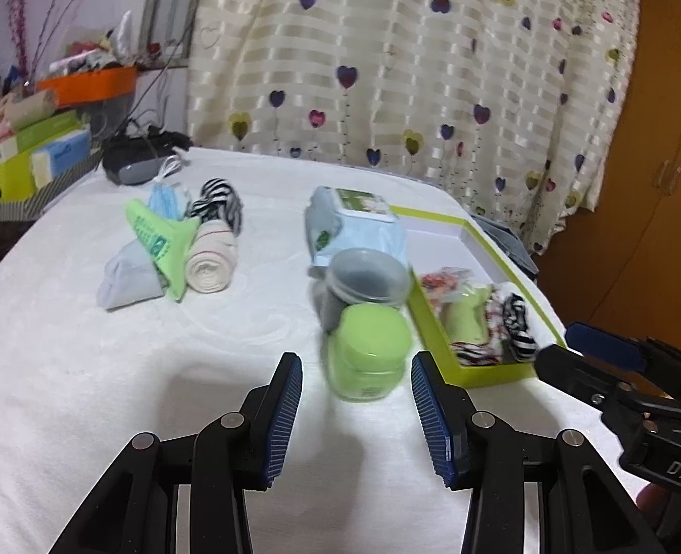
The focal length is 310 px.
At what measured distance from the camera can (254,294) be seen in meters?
0.291

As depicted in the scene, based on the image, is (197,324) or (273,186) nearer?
(197,324)

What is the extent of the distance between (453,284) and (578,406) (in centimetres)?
20.0

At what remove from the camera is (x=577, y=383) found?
0.103 m

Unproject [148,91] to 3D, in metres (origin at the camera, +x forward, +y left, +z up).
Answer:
(0.646, 0.555, 0.526)

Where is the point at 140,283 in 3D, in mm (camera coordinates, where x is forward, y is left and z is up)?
(231, 174, -6)

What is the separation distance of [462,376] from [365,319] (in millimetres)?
97

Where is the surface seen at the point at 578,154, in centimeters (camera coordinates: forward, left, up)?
(75.0, -78.2, 41.2)

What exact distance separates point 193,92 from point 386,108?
484 mm

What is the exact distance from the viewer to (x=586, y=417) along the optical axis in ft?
0.744

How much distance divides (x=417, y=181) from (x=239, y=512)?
0.716m

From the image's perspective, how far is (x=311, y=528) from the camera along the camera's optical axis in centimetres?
13.8

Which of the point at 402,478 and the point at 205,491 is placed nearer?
the point at 205,491

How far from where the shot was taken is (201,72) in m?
0.536

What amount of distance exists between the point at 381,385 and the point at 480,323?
11.6 cm

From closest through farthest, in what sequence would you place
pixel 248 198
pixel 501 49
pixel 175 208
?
pixel 175 208
pixel 248 198
pixel 501 49

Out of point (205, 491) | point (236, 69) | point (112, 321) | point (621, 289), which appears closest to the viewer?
point (205, 491)

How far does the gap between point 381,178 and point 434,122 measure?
308 millimetres

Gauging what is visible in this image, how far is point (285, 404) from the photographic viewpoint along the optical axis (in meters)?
0.091

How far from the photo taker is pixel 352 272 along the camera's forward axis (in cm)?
25.3

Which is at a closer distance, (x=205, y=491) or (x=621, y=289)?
(x=205, y=491)

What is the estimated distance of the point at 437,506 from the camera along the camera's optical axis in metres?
0.158

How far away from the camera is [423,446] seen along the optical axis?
197mm
